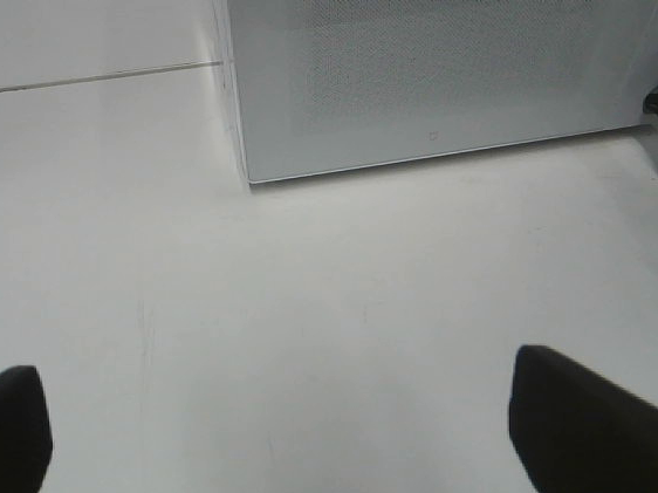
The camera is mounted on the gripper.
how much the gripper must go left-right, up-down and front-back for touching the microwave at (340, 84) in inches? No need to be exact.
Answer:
That's 2 inches right, 1 inch up and 15 inches forward.
